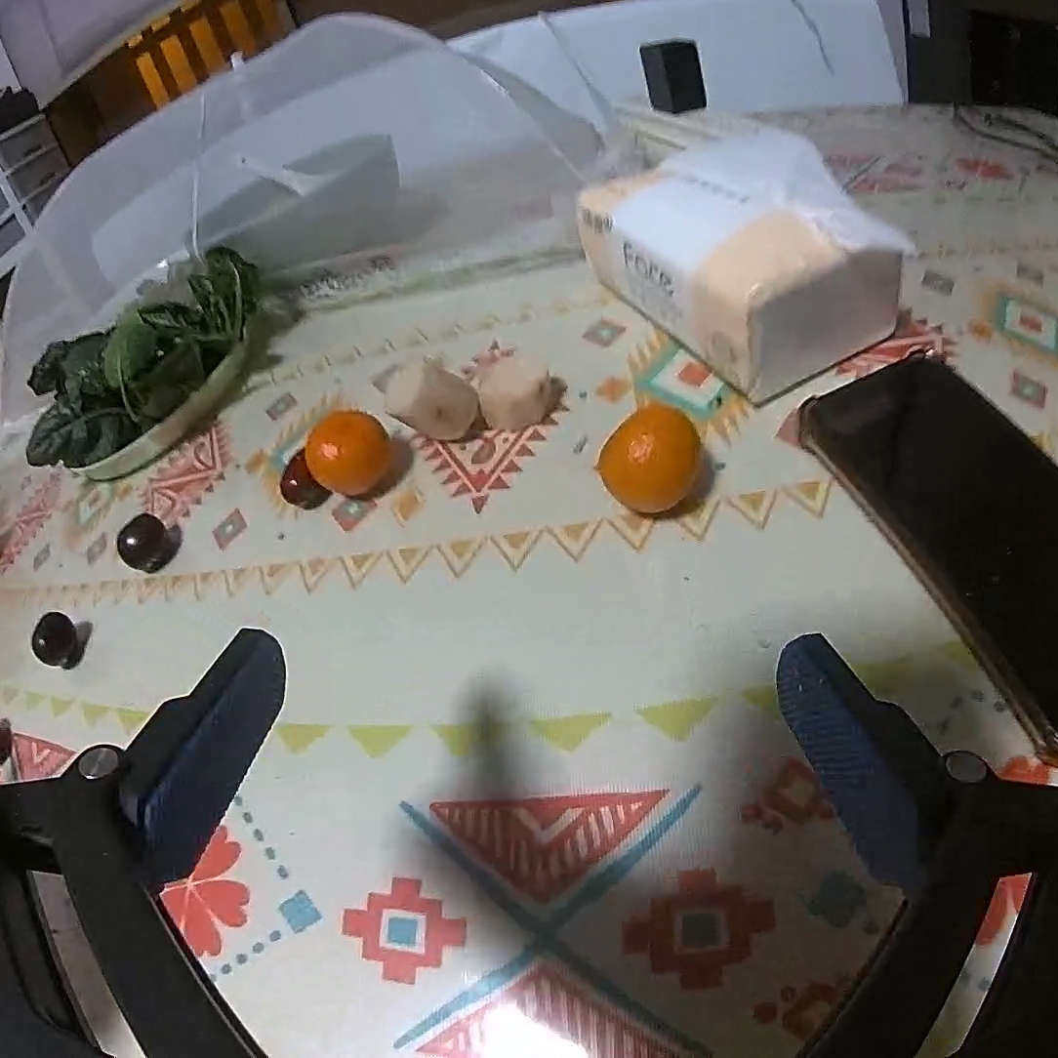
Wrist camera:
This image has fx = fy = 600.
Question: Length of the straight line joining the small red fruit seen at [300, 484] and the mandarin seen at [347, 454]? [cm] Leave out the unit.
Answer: 3.3

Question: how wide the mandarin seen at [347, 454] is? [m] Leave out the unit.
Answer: 0.036

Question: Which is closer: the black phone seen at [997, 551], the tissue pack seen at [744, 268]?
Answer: black phone

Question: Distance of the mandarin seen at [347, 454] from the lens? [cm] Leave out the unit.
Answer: 23.4

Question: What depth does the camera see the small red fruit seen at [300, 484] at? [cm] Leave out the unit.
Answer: 24.8

